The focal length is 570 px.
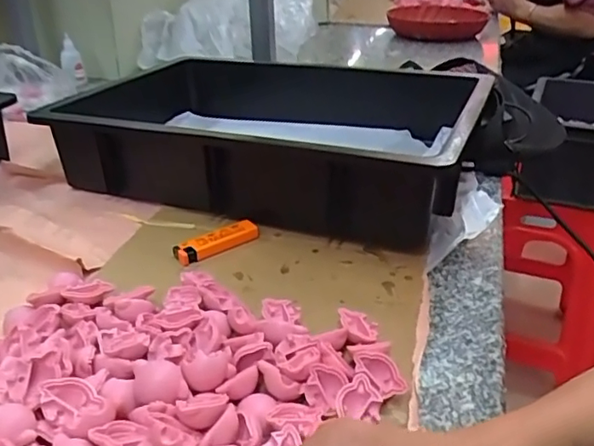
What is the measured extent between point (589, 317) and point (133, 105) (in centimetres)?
114.4

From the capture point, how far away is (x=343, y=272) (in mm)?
504

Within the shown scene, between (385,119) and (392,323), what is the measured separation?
388mm

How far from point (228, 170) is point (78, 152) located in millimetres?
183

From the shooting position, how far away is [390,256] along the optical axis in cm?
52.7

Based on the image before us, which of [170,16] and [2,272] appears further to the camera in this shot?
[170,16]

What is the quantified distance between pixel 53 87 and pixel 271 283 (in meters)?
0.551

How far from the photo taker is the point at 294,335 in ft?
1.291

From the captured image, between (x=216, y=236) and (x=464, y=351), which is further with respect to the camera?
(x=216, y=236)

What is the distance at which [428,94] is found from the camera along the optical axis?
0.723m

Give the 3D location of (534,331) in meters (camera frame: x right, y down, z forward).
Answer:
(0.731, 0.334, 1.755)

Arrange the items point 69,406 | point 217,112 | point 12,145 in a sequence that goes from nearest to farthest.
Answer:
1. point 69,406
2. point 12,145
3. point 217,112

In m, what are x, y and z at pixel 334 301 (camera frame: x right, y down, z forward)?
(0.030, 0.065, 0.468)

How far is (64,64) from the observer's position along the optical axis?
962 mm

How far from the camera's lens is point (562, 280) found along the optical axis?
5.531ft

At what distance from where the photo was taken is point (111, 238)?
550 mm

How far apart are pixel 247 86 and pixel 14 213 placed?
1.266ft

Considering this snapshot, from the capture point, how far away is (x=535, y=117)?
860 millimetres

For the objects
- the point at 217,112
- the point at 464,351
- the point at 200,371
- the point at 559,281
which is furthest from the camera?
the point at 559,281

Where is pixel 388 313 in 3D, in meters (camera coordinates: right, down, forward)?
(0.072, 0.072, 0.452)

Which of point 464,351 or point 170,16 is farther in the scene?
point 170,16

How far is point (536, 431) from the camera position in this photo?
27.4 cm

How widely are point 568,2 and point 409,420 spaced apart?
5.241 feet
